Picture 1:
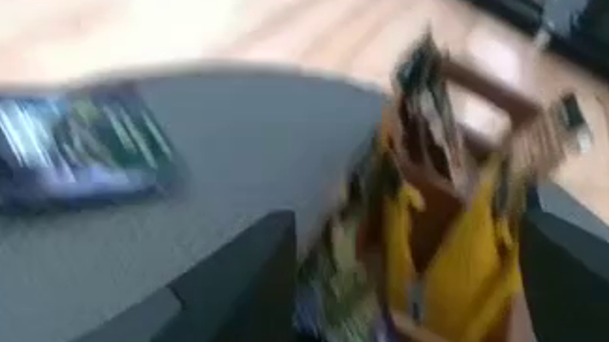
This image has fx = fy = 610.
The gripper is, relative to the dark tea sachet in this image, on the right.
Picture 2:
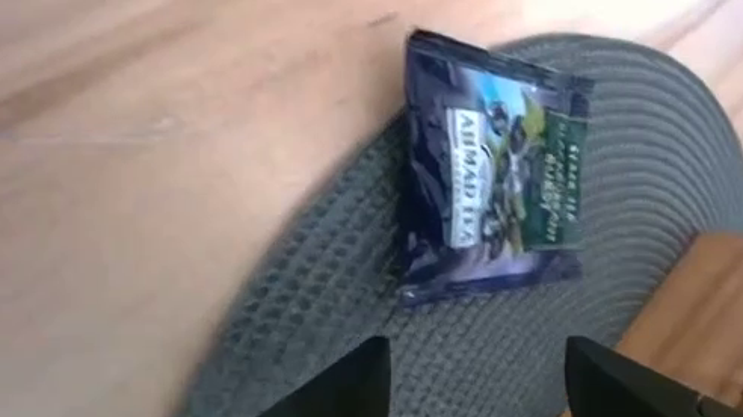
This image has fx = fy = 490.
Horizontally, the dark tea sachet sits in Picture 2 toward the right.
